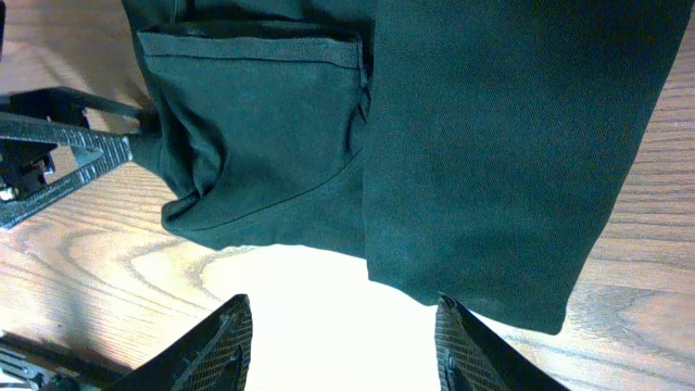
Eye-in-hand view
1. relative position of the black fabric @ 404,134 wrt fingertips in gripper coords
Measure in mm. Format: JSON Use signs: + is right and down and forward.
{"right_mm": 31, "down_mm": -22, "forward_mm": 112}
